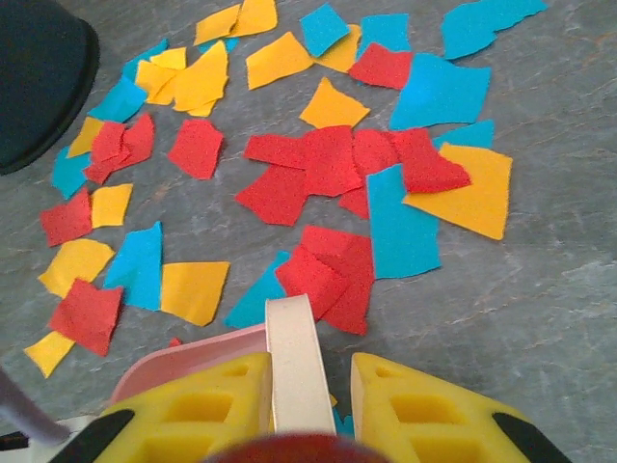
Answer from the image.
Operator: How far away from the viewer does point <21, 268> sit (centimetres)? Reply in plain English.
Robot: Point <21, 268> lies at roughly 38.5 centimetres from the camera.
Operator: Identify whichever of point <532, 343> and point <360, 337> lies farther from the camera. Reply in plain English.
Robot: Looking at point <532, 343> and point <360, 337>, the one further back is point <360, 337>.
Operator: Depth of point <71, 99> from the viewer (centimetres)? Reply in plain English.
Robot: From where the picture was taken, point <71, 99> is about 42.4 centimetres away.
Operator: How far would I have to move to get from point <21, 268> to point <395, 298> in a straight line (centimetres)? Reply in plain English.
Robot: The real-world distance between point <21, 268> and point <395, 298> is approximately 38.1 centimetres.
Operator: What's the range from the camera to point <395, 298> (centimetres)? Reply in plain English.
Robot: Point <395, 298> is at a depth of 24.5 centimetres.
